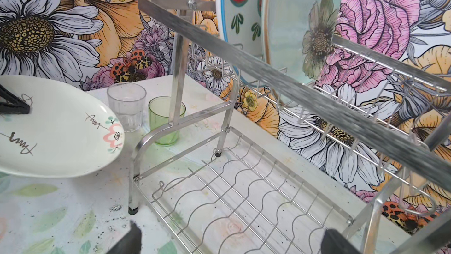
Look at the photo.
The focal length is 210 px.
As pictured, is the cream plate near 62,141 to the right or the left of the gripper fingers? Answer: left
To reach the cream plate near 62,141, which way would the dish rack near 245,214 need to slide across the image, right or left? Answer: left
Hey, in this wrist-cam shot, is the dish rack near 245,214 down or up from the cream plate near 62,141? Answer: down
